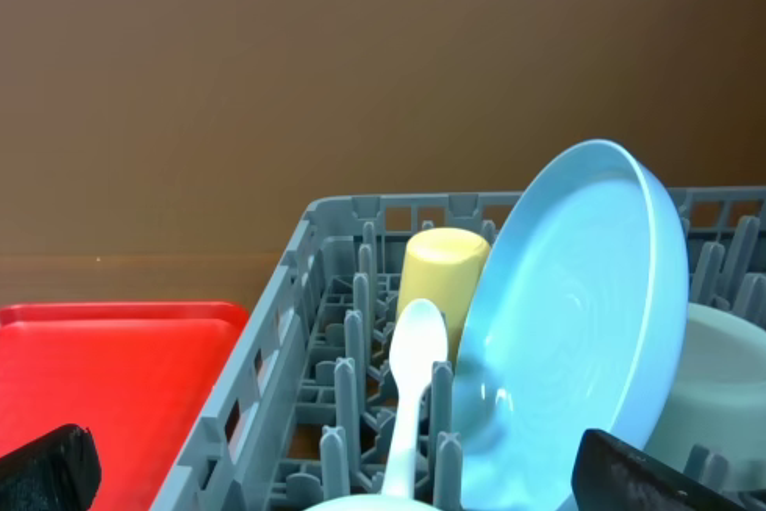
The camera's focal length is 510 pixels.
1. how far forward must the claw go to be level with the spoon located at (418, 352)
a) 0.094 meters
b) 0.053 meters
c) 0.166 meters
c) 0.166 meters
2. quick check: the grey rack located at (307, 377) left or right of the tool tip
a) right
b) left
b) left
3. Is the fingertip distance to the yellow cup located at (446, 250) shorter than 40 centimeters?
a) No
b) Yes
b) Yes
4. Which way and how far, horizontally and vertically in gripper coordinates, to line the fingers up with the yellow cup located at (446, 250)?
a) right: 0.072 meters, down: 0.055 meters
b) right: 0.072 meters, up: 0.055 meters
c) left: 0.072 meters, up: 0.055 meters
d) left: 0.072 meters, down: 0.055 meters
a) right: 0.072 meters, down: 0.055 meters
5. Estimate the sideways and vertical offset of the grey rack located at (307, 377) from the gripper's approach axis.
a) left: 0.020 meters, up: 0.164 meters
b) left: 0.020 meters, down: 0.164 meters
b) left: 0.020 meters, down: 0.164 meters
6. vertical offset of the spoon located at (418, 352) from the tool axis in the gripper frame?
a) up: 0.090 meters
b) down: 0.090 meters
b) down: 0.090 meters
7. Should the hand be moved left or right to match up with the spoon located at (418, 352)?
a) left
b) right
b) right
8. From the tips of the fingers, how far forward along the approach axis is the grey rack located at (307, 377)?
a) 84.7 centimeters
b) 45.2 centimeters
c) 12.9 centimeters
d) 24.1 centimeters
d) 24.1 centimeters
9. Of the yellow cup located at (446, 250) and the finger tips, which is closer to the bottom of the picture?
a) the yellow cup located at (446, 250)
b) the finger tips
b) the finger tips
